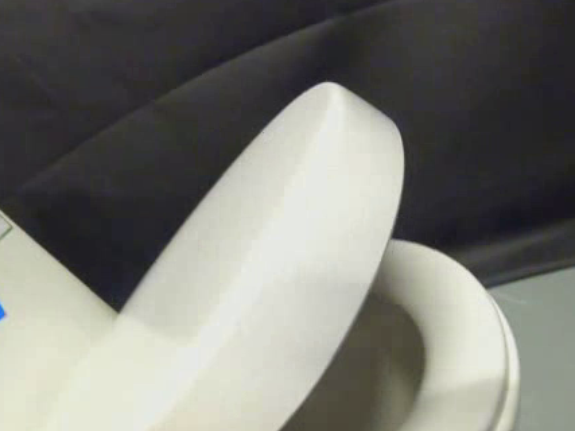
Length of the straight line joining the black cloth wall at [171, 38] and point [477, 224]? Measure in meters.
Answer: About 0.593 meters.
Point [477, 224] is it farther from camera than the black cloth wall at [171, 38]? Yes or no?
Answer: Yes.
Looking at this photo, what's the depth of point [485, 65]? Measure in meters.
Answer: About 0.580 meters.
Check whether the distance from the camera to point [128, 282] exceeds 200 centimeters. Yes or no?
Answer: No.
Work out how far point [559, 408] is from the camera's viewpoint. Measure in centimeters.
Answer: About 46.1 centimeters.
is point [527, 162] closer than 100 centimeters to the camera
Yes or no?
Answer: Yes.
